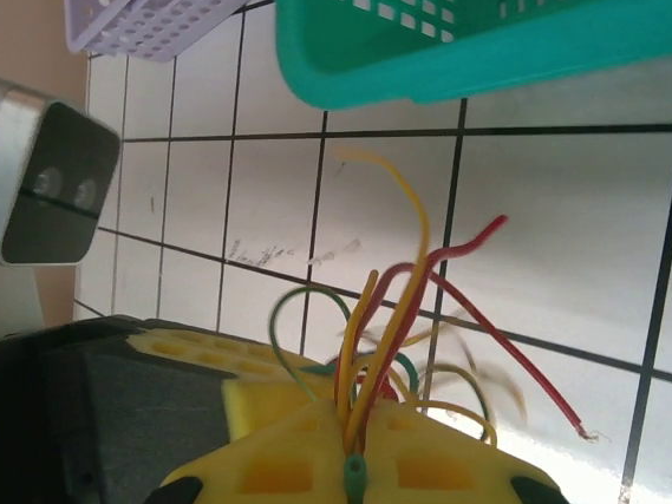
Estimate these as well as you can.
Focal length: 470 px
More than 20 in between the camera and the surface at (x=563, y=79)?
No
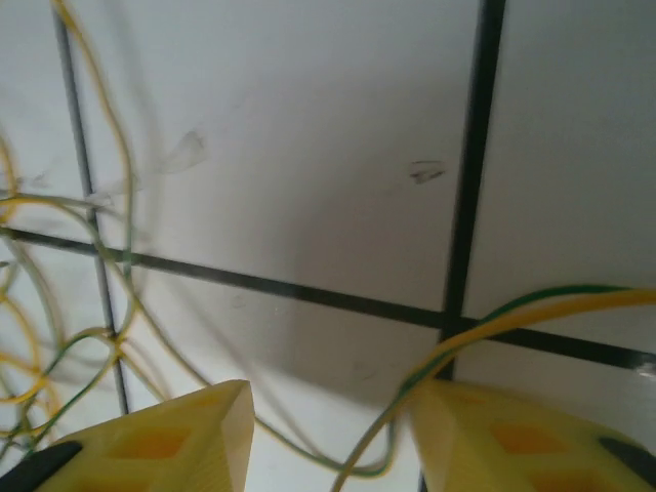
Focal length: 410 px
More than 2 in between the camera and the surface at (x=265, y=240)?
Yes
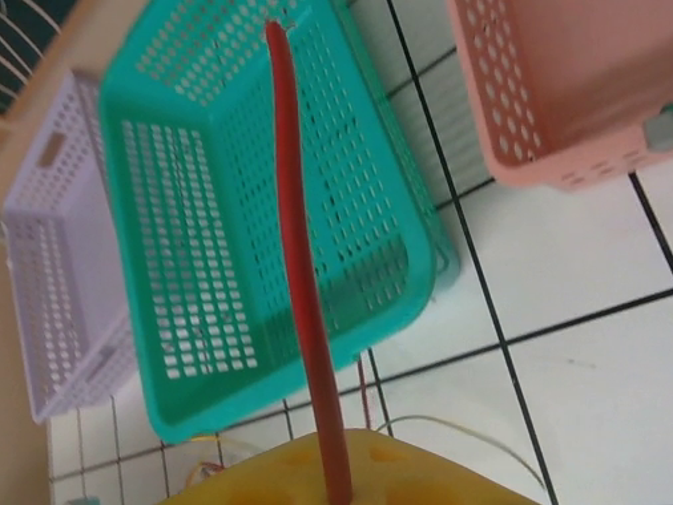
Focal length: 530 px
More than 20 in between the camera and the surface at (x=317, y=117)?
No
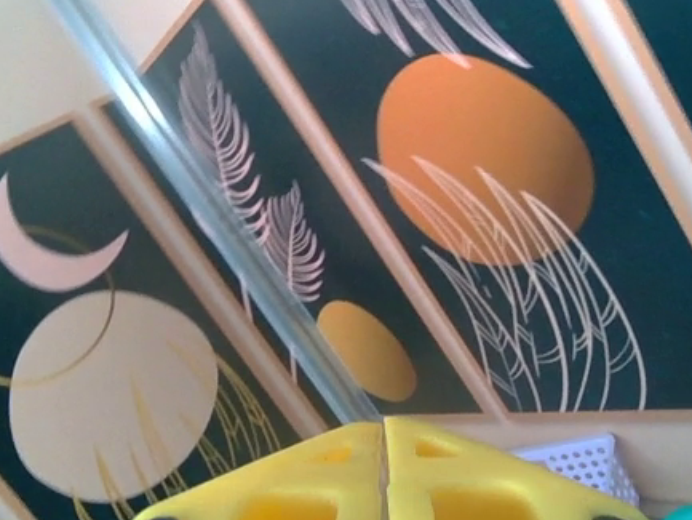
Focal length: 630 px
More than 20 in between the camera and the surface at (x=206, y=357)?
Yes
